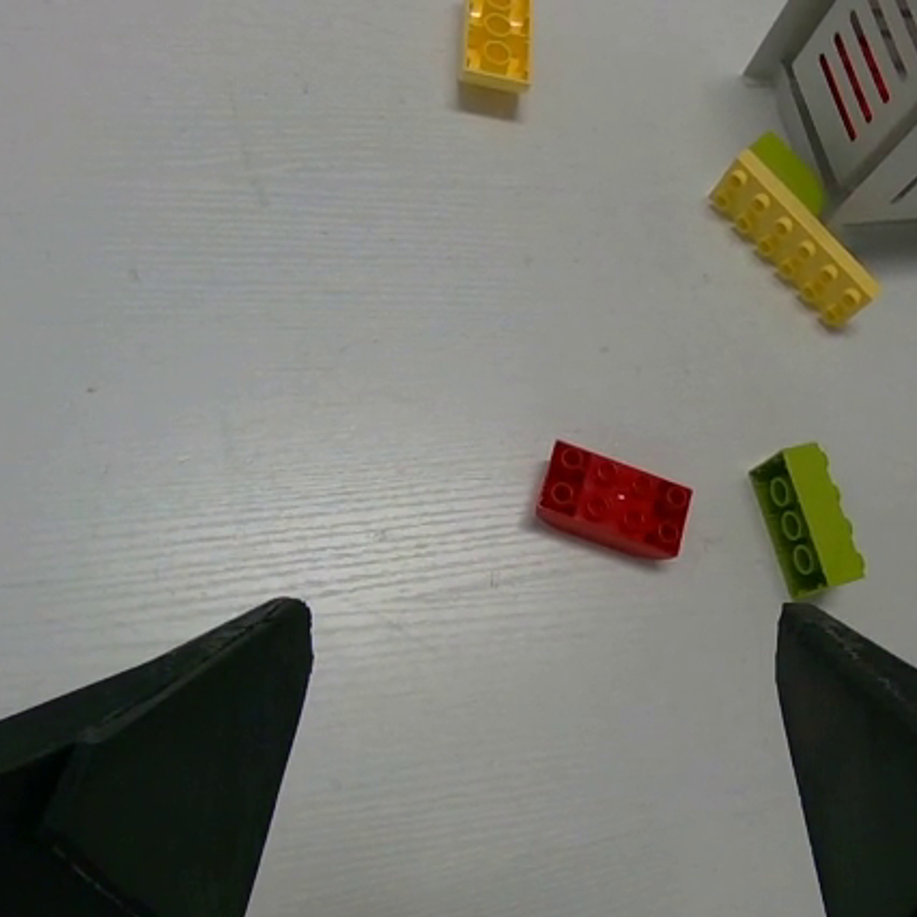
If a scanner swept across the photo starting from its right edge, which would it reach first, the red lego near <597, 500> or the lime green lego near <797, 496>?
the lime green lego
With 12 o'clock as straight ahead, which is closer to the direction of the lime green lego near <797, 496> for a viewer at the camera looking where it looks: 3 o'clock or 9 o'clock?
3 o'clock
